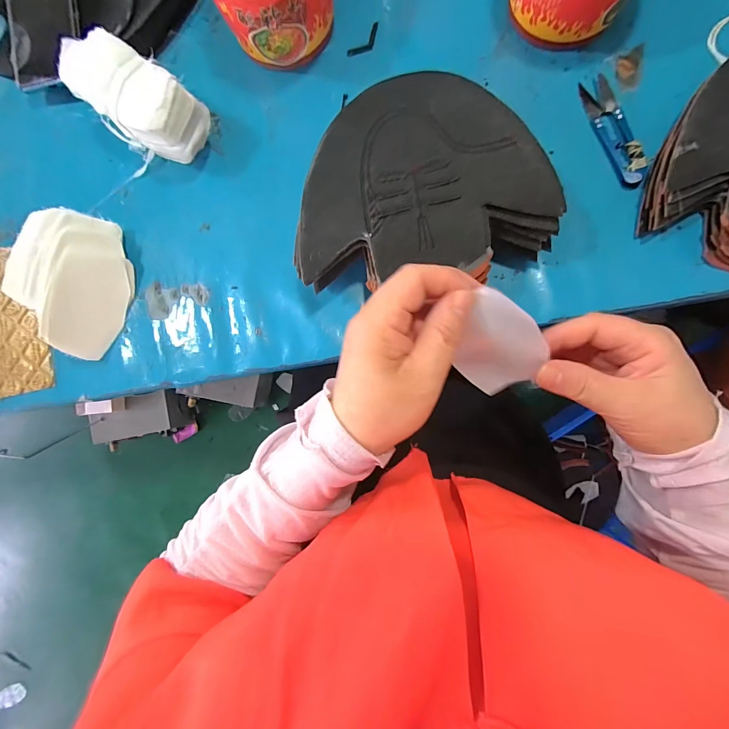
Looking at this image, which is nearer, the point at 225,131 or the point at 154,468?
the point at 225,131

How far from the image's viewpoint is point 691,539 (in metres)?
0.232

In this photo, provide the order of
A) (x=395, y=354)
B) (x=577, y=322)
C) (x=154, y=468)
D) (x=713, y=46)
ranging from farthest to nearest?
(x=154, y=468) → (x=713, y=46) → (x=577, y=322) → (x=395, y=354)

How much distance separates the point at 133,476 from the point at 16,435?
1.193 feet

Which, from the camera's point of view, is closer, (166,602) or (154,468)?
(166,602)

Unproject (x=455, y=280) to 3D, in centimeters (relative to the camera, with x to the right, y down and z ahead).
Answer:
(5.1, -4.7, 19.7)

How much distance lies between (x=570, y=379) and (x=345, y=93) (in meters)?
0.331

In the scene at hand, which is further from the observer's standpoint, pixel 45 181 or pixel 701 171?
pixel 45 181

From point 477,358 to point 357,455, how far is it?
0.334 feet

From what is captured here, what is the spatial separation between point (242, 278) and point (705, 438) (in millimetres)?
363

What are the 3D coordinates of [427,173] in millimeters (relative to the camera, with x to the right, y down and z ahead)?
(47, -143, 266)

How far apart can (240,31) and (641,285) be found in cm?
41.5

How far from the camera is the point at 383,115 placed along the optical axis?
27.3 centimetres

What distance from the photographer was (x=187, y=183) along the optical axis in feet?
1.135

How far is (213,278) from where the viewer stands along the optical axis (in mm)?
341

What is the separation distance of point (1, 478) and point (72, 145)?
1319 millimetres

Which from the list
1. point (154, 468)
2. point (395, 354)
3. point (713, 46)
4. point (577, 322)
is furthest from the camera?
point (154, 468)

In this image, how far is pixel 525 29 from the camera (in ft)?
1.046

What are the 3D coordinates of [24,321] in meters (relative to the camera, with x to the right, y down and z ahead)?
(-0.330, -0.042, 0.344)

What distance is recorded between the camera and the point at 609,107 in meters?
0.312

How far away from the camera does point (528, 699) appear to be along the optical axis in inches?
5.53

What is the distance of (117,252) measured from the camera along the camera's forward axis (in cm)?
33.0

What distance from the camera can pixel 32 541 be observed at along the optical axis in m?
1.106
